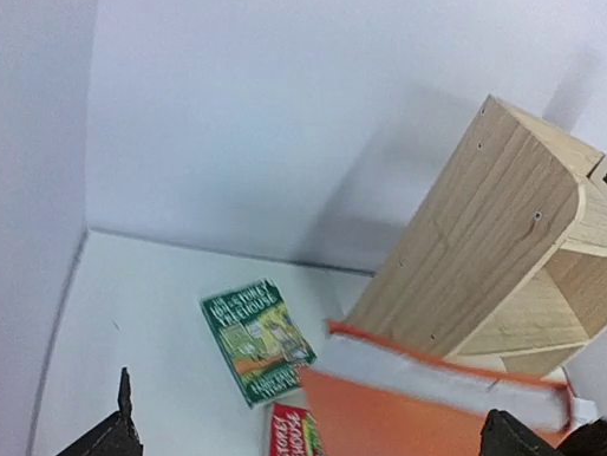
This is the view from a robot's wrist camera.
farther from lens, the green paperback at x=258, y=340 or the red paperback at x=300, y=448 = The green paperback
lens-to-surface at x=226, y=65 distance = 21.6 inches
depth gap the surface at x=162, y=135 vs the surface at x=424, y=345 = 4.0 inches
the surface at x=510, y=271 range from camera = 15.2 inches
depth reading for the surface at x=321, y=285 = 31.4 inches
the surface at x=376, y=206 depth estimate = 30.3 inches
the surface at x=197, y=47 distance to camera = 20.6 inches
